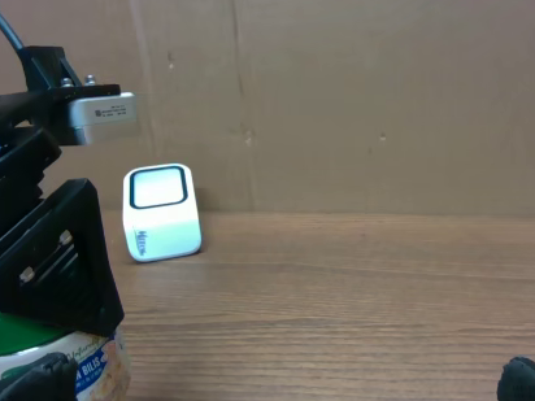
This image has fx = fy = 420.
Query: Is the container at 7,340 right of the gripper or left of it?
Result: left
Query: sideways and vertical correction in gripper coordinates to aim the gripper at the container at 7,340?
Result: left 13.2 cm, down 5.5 cm
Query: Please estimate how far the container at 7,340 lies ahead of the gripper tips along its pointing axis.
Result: 7.6 cm
